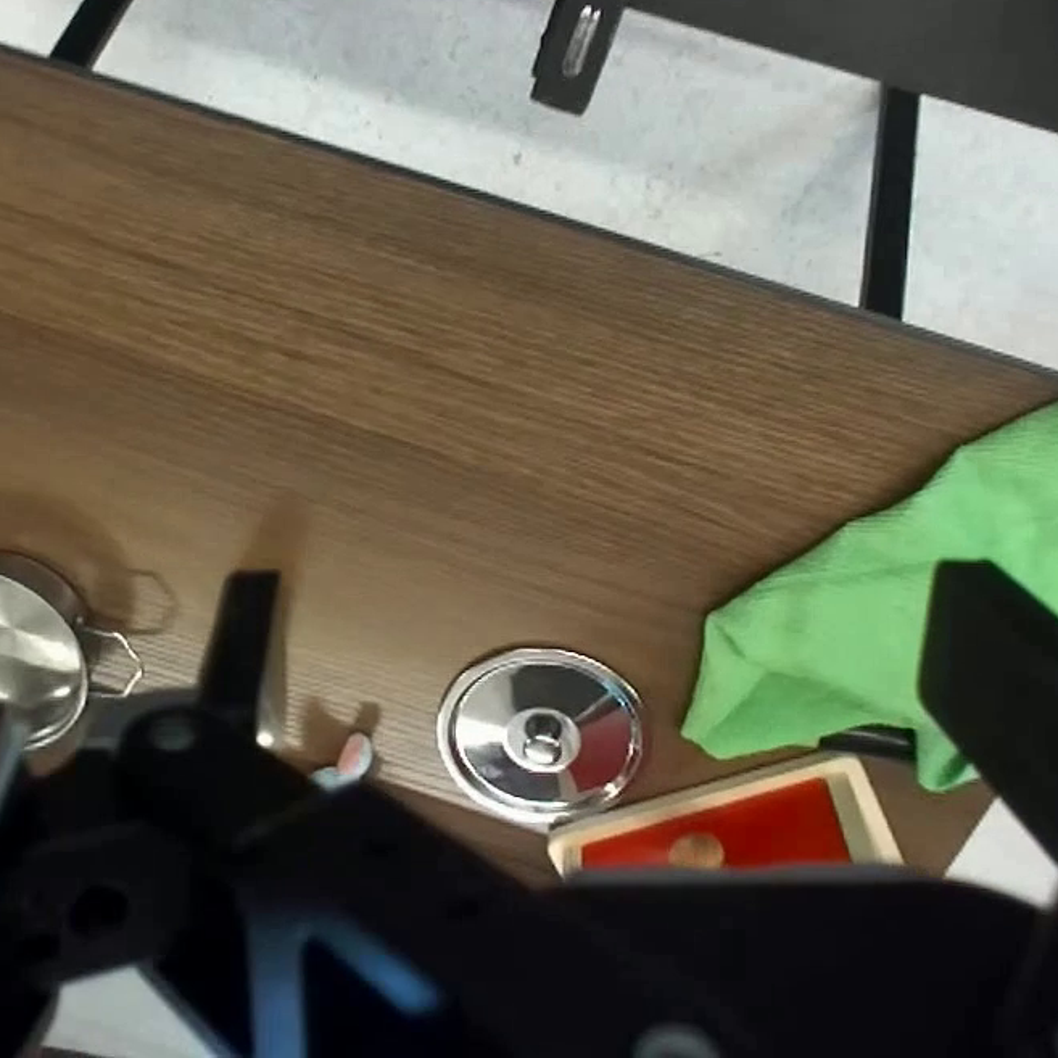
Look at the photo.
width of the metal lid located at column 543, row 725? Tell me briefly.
The physical width of the metal lid located at column 543, row 725 comes out to 9.5cm.

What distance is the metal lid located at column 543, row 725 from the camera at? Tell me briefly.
The metal lid located at column 543, row 725 appears at a camera distance of 55.0cm.

